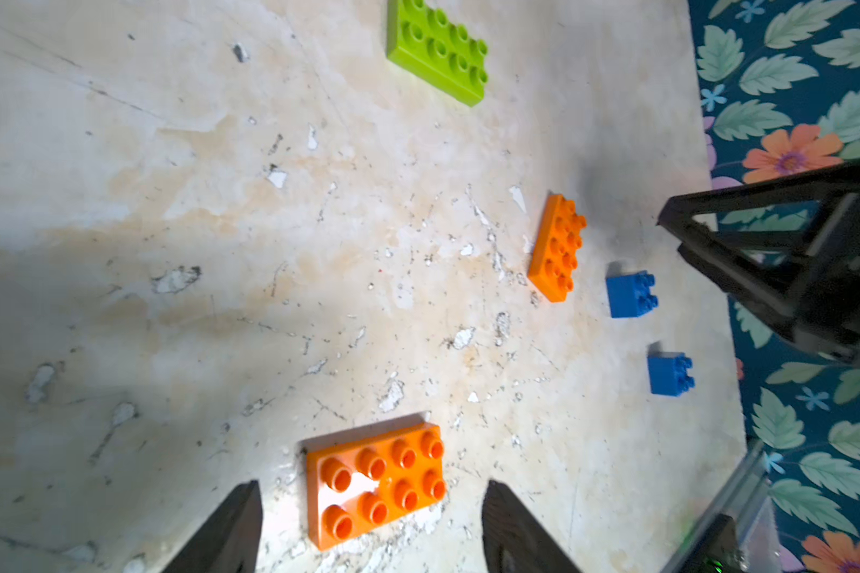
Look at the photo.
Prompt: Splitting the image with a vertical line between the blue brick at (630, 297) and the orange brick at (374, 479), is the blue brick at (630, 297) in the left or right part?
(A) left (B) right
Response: B

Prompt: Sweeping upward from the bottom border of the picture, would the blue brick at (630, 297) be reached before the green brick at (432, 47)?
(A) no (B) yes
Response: B

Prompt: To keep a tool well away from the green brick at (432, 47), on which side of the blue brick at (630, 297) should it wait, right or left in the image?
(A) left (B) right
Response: B

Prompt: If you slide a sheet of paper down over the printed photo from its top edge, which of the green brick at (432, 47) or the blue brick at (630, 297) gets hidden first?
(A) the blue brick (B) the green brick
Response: B

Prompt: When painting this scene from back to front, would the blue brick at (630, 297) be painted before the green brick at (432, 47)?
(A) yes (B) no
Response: A

